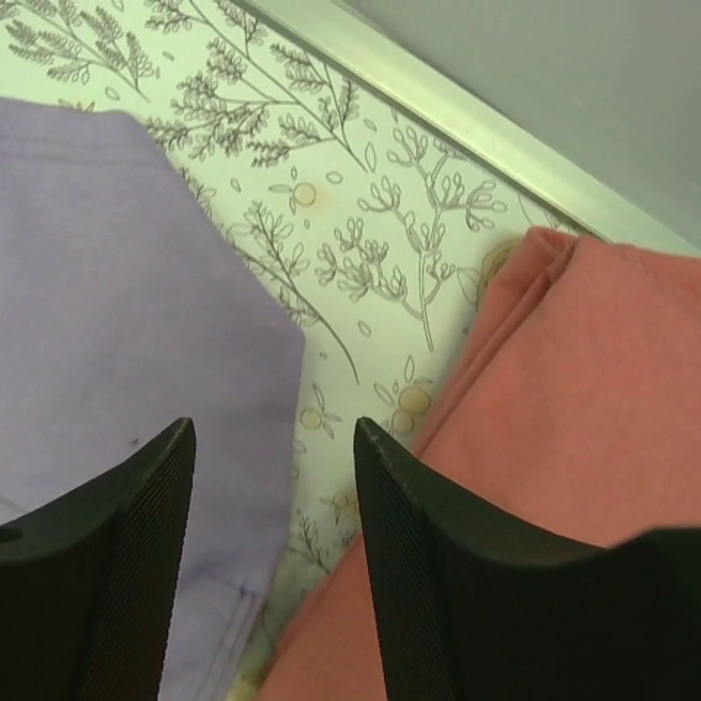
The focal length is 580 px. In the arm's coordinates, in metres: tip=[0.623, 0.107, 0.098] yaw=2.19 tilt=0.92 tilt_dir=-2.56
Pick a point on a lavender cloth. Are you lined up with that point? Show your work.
Lavender cloth: at (29, 298)
Where the gripper would land, going straight down: (264, 415)
Error right in the picture ≈ -0.092 m
Error up in the picture ≈ 0.046 m
Picture right, in the arm's axes = (cos(yaw), sin(yaw)) = (cos(2.19), sin(2.19)) = (-0.580, 0.814)
Picture up, in the arm's axes = (-sin(yaw), cos(yaw)) = (-0.814, -0.580)
Move = error right × picture right + error up × picture up = -0.092 × (-0.580, 0.814) + 0.046 × (-0.814, -0.580) = (0.016, -0.102) m
Target = tip + move = (0.623, 0.107) + (0.016, -0.102) = (0.639, 0.005) m
Length of the move = √(0.016² + (-0.102)²) = 0.103 m
Lined up (within 0.02 m)? 0.103 ≥ 0.02, so no
